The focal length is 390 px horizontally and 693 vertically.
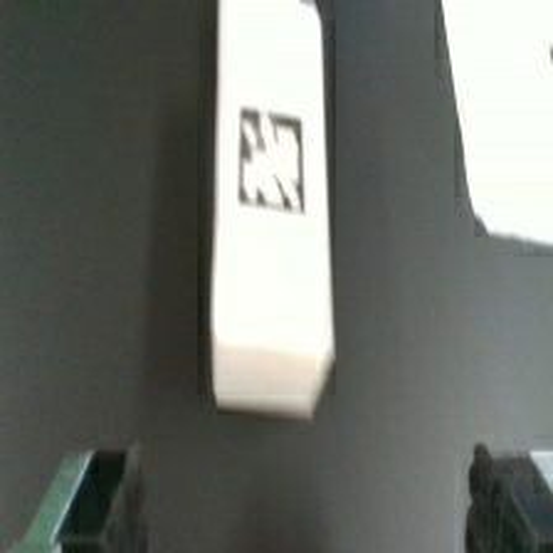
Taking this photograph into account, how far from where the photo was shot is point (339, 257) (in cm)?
14.3

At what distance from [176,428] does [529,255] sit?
13.8 centimetres

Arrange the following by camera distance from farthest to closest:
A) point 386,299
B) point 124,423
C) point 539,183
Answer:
point 539,183 → point 386,299 → point 124,423

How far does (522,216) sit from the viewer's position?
15.7 centimetres

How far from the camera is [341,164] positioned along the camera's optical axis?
0.151 metres

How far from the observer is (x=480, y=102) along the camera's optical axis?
16.6 cm

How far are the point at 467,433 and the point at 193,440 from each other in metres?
0.093

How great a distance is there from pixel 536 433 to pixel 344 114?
96 millimetres

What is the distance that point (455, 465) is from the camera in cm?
13.3

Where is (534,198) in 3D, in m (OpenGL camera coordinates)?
(0.104, 0.017, -0.160)

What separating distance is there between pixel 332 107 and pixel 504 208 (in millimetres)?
73

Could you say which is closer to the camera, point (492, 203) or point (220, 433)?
point (220, 433)

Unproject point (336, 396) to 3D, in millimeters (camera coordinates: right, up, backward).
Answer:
(19, -24, -132)

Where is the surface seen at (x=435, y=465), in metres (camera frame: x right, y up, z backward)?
(0.052, -0.037, -0.132)

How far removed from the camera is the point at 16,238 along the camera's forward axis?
129 mm

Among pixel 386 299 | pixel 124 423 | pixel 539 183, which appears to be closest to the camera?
pixel 124 423

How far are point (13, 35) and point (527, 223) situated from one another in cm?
20.1

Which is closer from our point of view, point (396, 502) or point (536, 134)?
point (396, 502)

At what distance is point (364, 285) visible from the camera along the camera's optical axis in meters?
0.142

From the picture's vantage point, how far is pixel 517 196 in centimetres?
15.9

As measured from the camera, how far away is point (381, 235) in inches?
5.78

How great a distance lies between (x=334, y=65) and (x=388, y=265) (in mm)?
52
